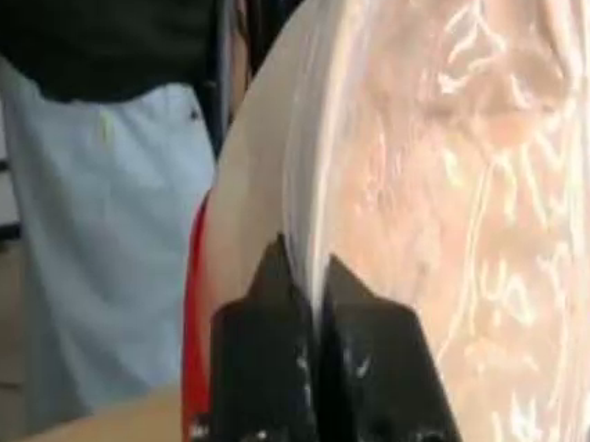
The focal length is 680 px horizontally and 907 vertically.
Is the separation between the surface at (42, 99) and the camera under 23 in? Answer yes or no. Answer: no
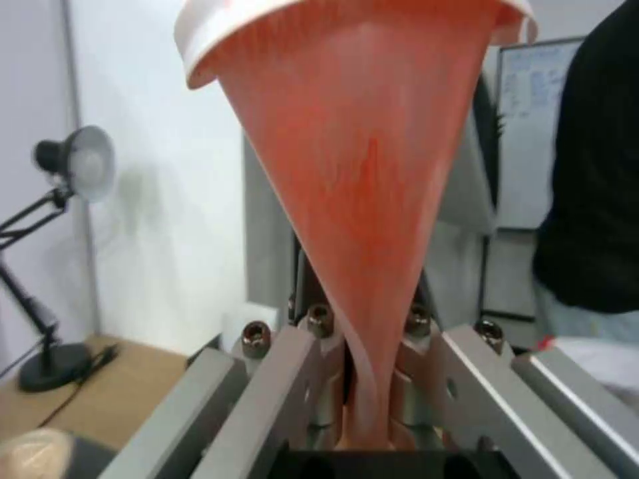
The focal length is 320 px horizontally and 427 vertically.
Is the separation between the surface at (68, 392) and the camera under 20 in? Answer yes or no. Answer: no
